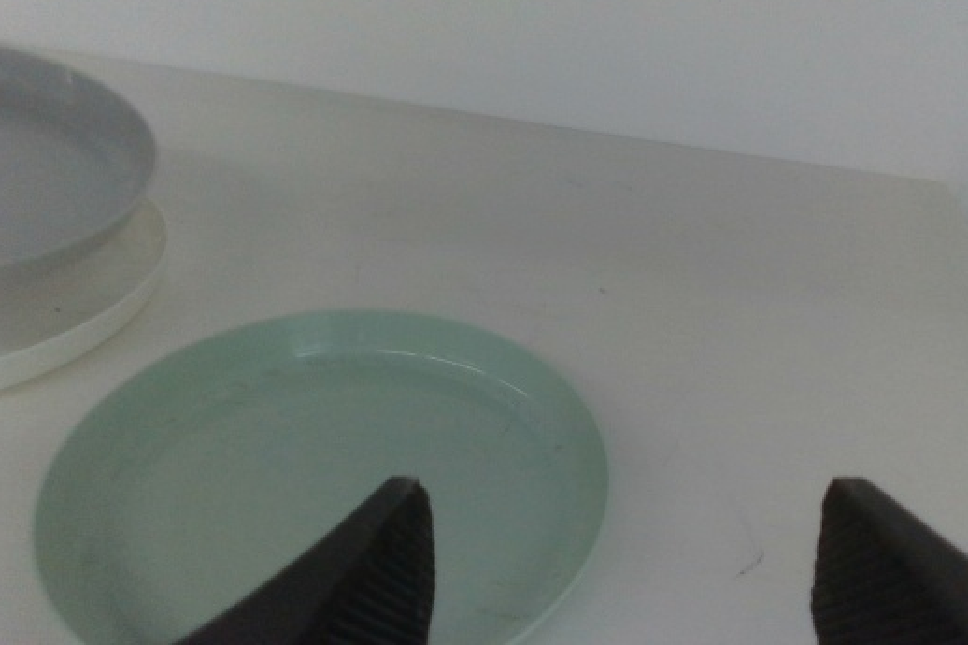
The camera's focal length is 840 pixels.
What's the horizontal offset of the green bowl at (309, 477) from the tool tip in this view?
11.0 cm to the left.
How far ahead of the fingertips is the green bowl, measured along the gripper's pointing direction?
17.3 cm.
